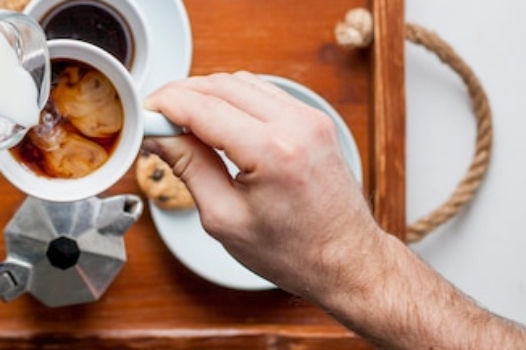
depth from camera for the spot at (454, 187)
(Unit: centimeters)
100.0 centimeters
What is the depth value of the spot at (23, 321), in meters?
0.934 meters
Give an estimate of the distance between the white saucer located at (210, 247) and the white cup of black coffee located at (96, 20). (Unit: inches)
7.1 inches
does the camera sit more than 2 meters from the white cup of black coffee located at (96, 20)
No
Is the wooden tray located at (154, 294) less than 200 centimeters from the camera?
Yes
